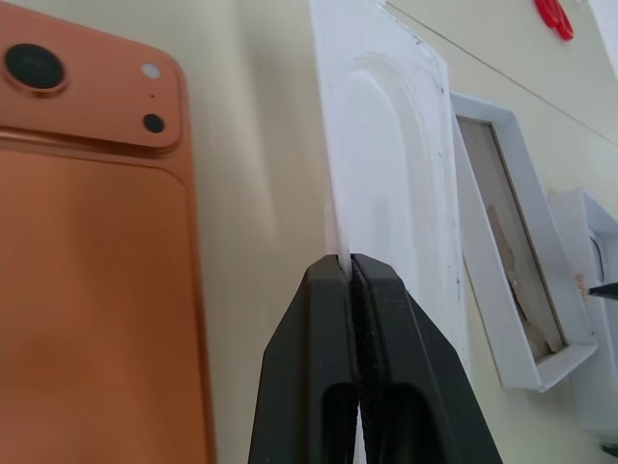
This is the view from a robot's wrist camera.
<question>Distance of point (283,362) from the lens?
[a] 17.1 centimeters
[b] 3.9 centimeters
[c] 6.4 centimeters
[d] 10.4 centimeters</question>
<answer>[c]</answer>
<question>camera to point (41,99) distance pls
[a] 11.2 centimeters
[b] 5.2 centimeters
[c] 3.5 centimeters
[d] 7.6 centimeters</question>
<answer>[a]</answer>
<question>If I'm looking through this camera, how far away is point (365,90)?
[a] 33.8 centimeters
[b] 22.3 centimeters
[c] 14.7 centimeters
[d] 9.7 centimeters</question>
<answer>[c]</answer>
